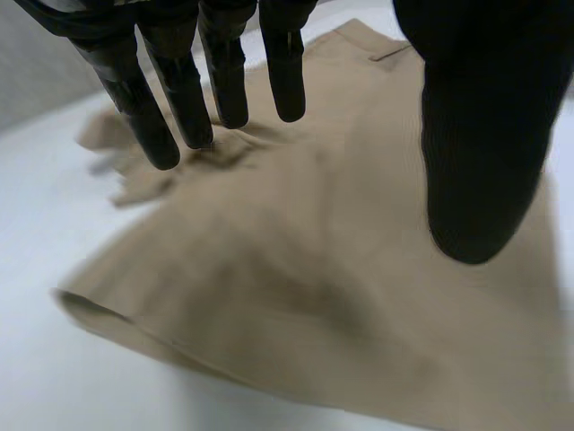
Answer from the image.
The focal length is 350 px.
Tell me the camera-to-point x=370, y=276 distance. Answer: 19.4 centimetres
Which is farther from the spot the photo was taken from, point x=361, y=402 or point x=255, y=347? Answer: Point x=255, y=347
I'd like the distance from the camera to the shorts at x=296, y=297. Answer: 19.5 centimetres
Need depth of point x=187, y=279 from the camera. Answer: 21.6 centimetres
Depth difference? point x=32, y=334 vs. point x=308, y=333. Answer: 4.4 centimetres
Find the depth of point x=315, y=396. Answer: 15.8 centimetres
